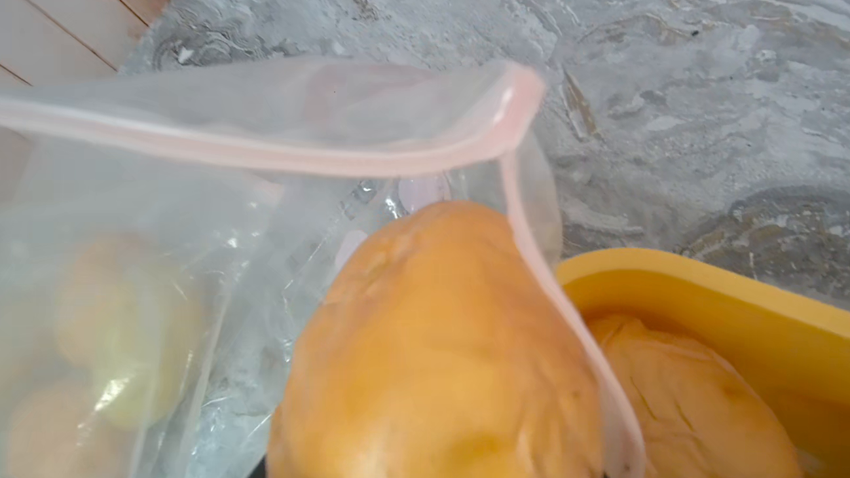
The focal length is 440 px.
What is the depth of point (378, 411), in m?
0.065
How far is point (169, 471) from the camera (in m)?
0.273
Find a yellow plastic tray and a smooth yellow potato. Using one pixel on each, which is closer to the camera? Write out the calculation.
Yellow plastic tray: pixel (816, 354), depth ≈ 13.8 cm
Smooth yellow potato: pixel (436, 458), depth ≈ 6.3 cm
Compare the depths: 6.3 < 13.8
Closer to the camera: smooth yellow potato
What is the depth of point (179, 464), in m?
0.272
